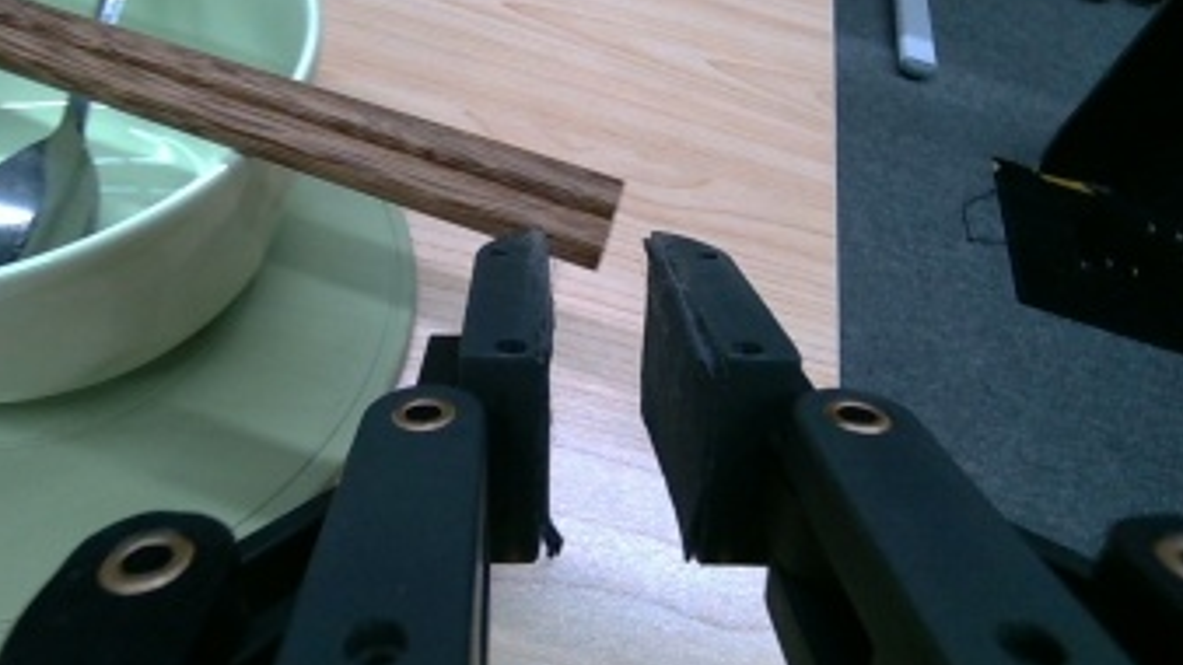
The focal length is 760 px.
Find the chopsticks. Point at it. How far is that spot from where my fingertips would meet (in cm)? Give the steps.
Where the fingertips would meet: at (594, 317), depth ≈ 11.2 cm
Chopsticks: at (232, 99), depth ≈ 11.4 cm
Forward = object depth − fingertip depth = 11.4 − 11.2 = 0.2 cm
Right of the fingertips ≈ -5.4 cm
Down from the fingertips ≈ -3.2 cm
Distance = √(forward² + right² + down²) = √(0.2² + (-5.4)² + (-3.2)²) = 6.3 cm
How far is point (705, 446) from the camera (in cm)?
7.8
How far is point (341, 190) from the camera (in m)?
0.20
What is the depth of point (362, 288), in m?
0.18
